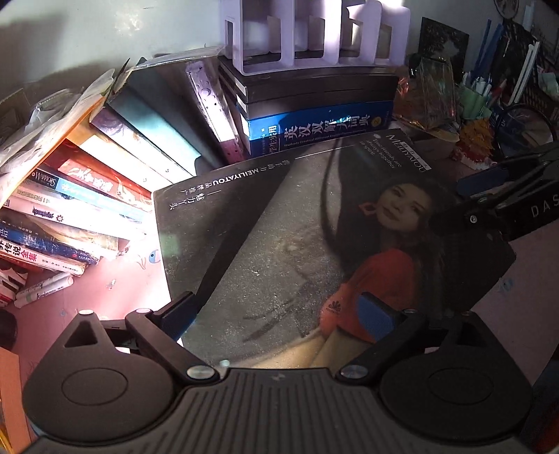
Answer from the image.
Q1. Estimate the real-world distance between the large dark magazine near 280,244 and the pen holder near 478,98.
A1. 23.5 in

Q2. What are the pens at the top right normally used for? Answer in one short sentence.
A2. They are normally used for writing or drawing.

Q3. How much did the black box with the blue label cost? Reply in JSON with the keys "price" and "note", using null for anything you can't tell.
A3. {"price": null, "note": "The price can't be told from the photo."}

Q4. Estimate the distance from the camera to the pen holder near 478,98.
A4. 15.9 in

Q5. Find the depth of the large dark magazine near 280,244.
A5. 7.0 in

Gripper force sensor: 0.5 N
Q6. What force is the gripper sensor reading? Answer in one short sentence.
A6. The gripper force sensor reads 0.5 N.

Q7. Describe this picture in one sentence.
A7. Two black gripper fingers are in front of a large dark, glossy flat item on a table, with stacked books on the left, a black box with a blue label behind it, and pens at the top right.

